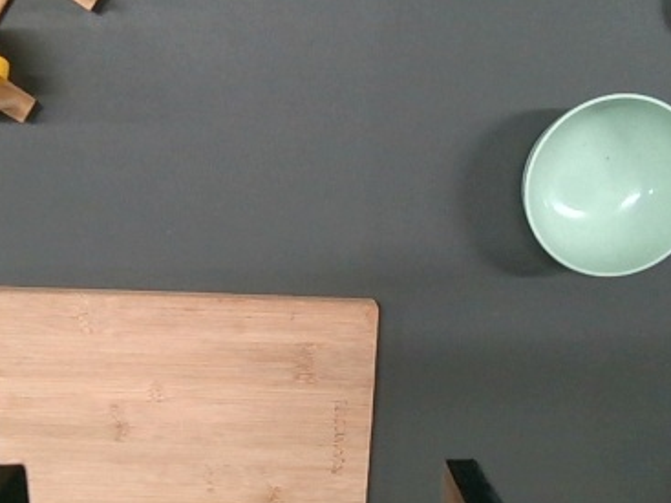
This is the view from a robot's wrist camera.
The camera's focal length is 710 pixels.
Would the spot at (68, 385) be more than 80 cm from the camera in this shot? Yes or no?
Answer:
No
Would the board @ (174, 416) be more than 100 cm from the camera in this shot? Yes or no?
Answer:
No
Would the spot at (450, 266) be more than 80 cm from the camera in this shot? Yes or no?
Answer:
No
Would the spot at (30, 311) be more than 30 cm from the camera in this shot? Yes or no?
Answer:
Yes
Would the spot at (145, 322) be more than 100 cm from the camera in this shot? Yes or no?
Answer:
No
Would the spot at (223, 469) be more than 40 cm from the camera in this shot? Yes or no?
Answer:
Yes
the depth at the spot at (483, 125)?
Answer:
56.8 cm
